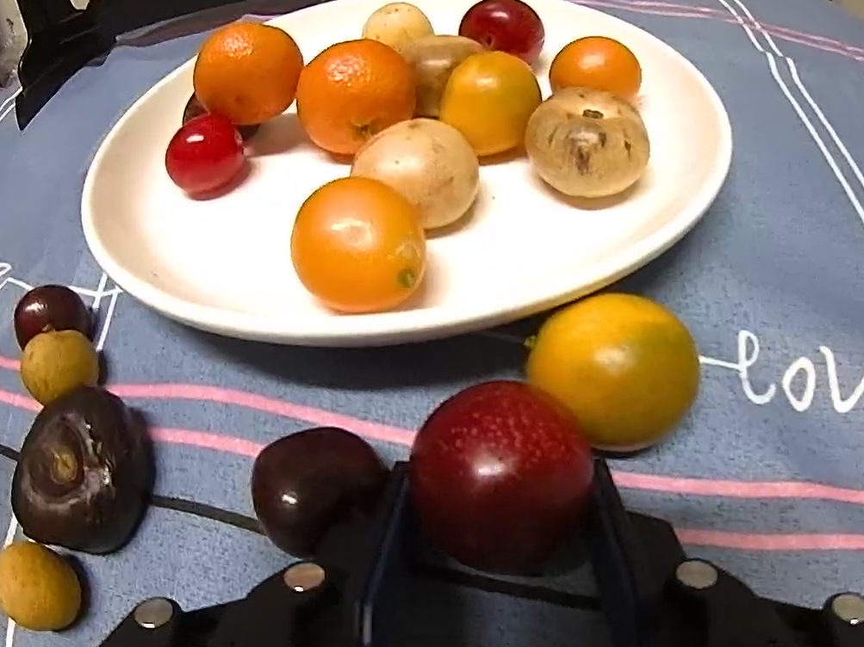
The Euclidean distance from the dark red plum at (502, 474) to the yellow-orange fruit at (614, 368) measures 3.5 cm.
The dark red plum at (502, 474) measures 3.7 cm across.
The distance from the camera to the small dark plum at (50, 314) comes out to 13.1 cm.
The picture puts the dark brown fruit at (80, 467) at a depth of 10.1 cm.
